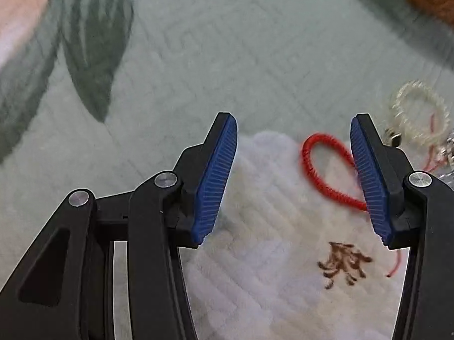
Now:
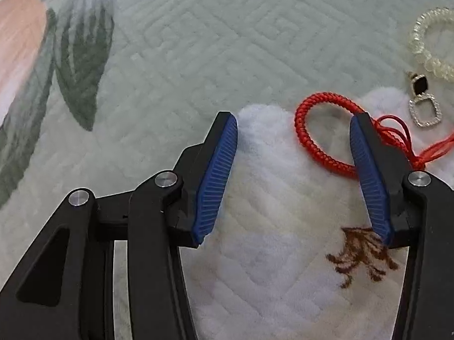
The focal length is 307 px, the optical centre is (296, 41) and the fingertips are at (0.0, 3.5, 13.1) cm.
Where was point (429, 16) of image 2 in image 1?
[409, 86]
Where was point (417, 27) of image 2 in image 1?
[400, 93]
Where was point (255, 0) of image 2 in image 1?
[271, 31]
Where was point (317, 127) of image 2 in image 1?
[317, 160]
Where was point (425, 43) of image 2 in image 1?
[403, 108]
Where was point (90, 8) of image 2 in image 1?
out of view
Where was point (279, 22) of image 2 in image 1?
[291, 59]
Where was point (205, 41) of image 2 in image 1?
[226, 59]
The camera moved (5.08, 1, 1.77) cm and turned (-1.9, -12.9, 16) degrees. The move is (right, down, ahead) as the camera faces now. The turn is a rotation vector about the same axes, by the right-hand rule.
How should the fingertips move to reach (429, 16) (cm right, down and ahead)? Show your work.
Match in image 1: (409, 86)
Lens distortion: large, but it has little effect on this depth
Without the rotation = (409, 86) rotated by (1.9, 12.9, -16) degrees = (503, 33)
Shift in x = 503 - 429 = 74 px
Pixels from centre = 503 - 296 = 207 px
Depth = (focal length * move right - pixels from centre * move ahead) / shift = (307 * 5.08 - 207 * 1.77) / 74 = (1559.56 - 366.39) / 74 = 1193.17 / 74 = 16.1 cm
Right of the camera: about 7.5 cm
Down from the camera: about -1.4 cm
From the fingertips = (right, down, depth) - fingertips = (7.5, -1.4, 16.1) - (0.0, 3.5, 13.1) = (7.5, -4.9, 3.0) cm
Between the fingers? no
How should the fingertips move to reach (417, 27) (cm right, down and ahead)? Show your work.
Match in image 1: (400, 93)
Lens distortion: small
Without the rotation = (400, 93) rotated by (1.9, 12.9, -16) degrees = (494, 44)
Shift in x = 494 - 417 = 77 px
Pixels from centre = 494 - 296 = 198 px
Depth = (focal length * move right - pixels from centre * move ahead) / shift = (307 * 5.08 - 198 * 1.77) / 77 = (1559.56 - 350.46) / 77 = 1209.1 / 77 = 15.7 cm
Right of the camera: about 6.6 cm
Down from the camera: about -0.8 cm
From the fingertips = (right, down, depth) - fingertips = (6.6, -0.8, 15.7) - (0.0, 3.5, 13.1) = (6.6, -4.3, 2.6) cm
Between the fingers? no
